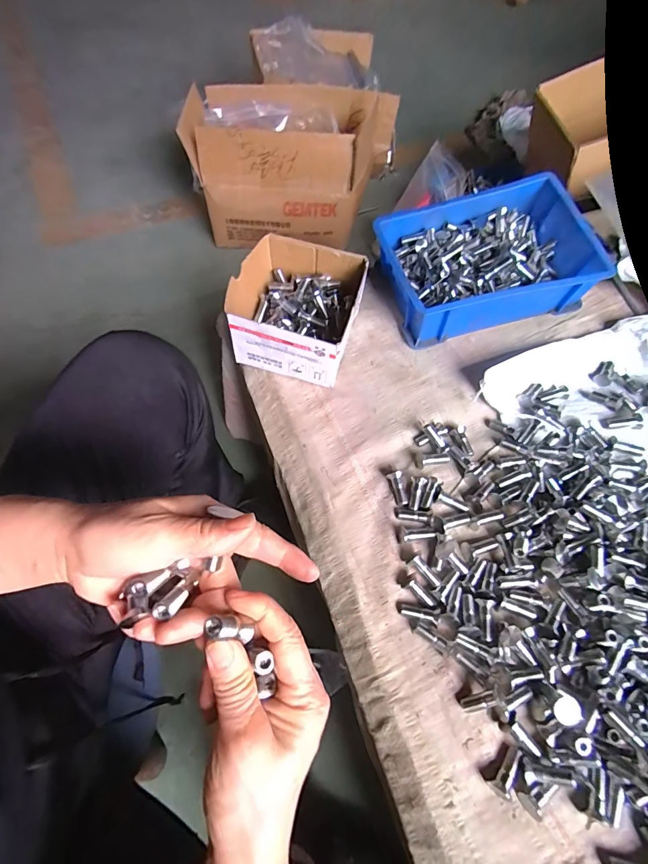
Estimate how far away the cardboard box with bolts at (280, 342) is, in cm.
50.1
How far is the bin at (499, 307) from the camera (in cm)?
53.8
